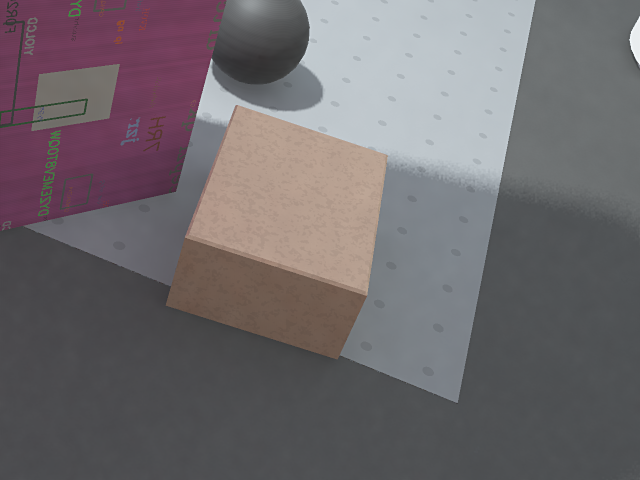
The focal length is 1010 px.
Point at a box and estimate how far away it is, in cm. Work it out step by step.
Location: (283, 234)
Edge pixels: (198, 204), (371, 261)
Span in the image = √((371 - 198)² + (261 - 204)²) = 182 px
Physical span ≈ 5.1 cm
Depth = focal length × physical span / span in the image = 1010 × 5.1 / 182 = 28.3 cm
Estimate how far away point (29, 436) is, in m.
0.246
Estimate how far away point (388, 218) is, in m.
0.352
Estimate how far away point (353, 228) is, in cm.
29.6
